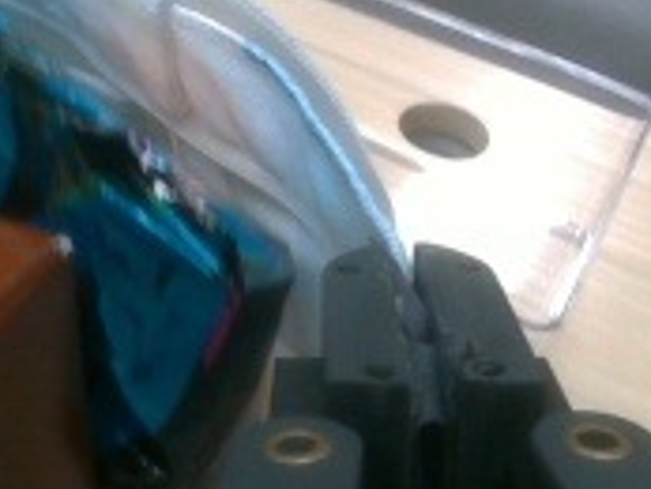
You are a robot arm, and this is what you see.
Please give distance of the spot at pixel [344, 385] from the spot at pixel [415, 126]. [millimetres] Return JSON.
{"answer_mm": 380}
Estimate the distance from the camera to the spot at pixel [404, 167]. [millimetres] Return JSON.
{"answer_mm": 420}
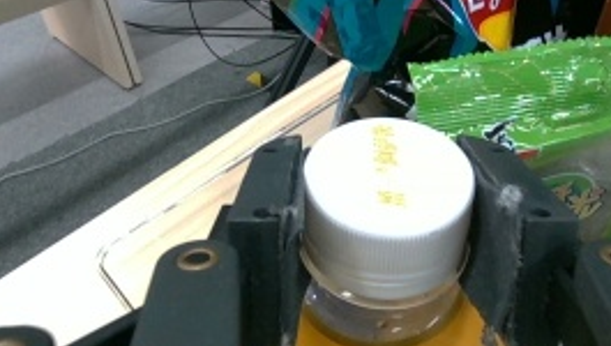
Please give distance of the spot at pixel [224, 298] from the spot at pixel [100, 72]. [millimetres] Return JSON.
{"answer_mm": 1802}
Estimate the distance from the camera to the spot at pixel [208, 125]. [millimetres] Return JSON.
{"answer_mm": 1460}
